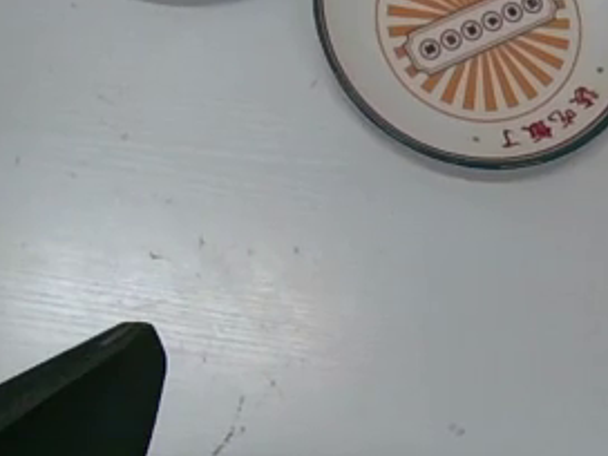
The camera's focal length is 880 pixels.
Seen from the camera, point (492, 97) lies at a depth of 50.9 cm.
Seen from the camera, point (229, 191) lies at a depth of 49.8 cm.
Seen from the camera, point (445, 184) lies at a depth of 50.0 cm.
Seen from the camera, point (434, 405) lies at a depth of 47.7 cm.
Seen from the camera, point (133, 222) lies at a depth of 49.4 cm.
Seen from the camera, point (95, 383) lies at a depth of 12.8 cm.
